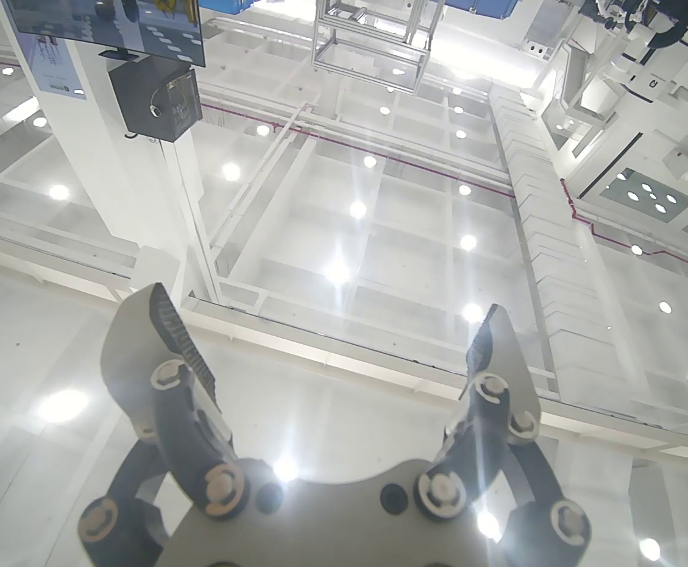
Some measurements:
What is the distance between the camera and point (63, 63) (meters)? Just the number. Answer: 1.1
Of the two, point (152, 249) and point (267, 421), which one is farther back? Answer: point (267, 421)
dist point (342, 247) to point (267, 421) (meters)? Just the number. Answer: 2.2
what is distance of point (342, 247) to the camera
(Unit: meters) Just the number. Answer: 3.7
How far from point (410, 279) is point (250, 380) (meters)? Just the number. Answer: 2.2
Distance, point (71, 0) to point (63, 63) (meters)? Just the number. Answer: 0.3
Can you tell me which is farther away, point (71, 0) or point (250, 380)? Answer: point (250, 380)
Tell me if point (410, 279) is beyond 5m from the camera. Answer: no
